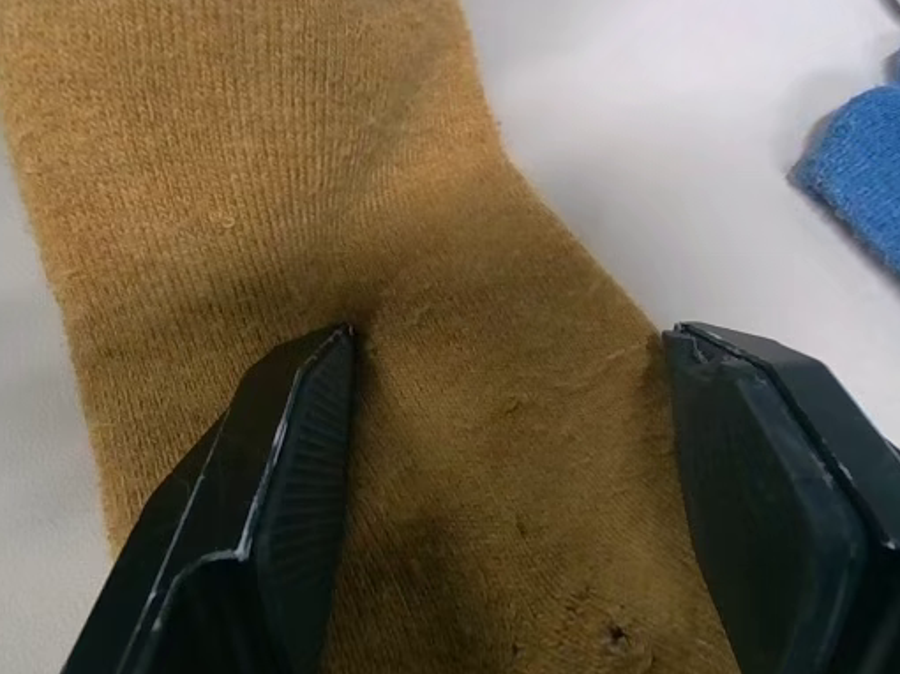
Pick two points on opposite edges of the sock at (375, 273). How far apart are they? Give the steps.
Actual size ≈ 7.3 cm
Edge pixels: (71, 353), (560, 225)
Size in pixels = sqrt((560 - 71)^2 + (353 - 225)^2) = 505 px
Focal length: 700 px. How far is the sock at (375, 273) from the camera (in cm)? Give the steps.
Depth = focal length * actual size / size in pixels = 700 * 7.3 / 505 = 10.1 cm
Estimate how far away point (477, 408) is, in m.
0.096
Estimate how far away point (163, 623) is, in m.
0.055
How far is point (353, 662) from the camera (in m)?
0.080
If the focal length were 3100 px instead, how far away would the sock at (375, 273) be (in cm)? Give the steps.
Depth = focal length * actual size / size in pixels = 3100 * 7.3 / 505 = 44.8 cm
